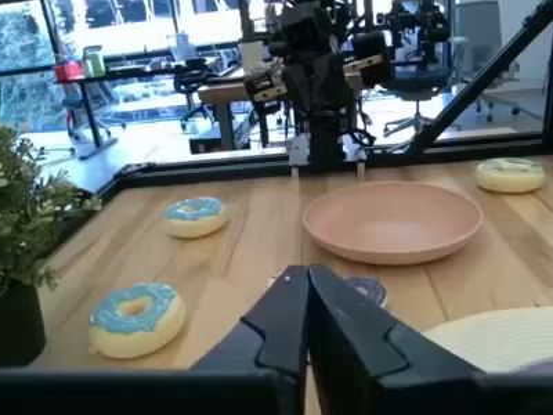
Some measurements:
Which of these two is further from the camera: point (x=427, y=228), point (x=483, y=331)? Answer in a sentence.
Point (x=427, y=228) is deeper.
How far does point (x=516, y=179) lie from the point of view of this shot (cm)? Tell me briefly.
Maybe 56.6 centimetres.
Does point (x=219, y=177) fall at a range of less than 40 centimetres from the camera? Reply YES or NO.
NO
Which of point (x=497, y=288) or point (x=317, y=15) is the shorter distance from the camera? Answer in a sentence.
Pretty sure it's point (x=497, y=288).
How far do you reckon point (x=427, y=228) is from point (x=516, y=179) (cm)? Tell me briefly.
roughly 15.8 centimetres
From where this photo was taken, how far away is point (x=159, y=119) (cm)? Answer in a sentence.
That's 407.0 centimetres.
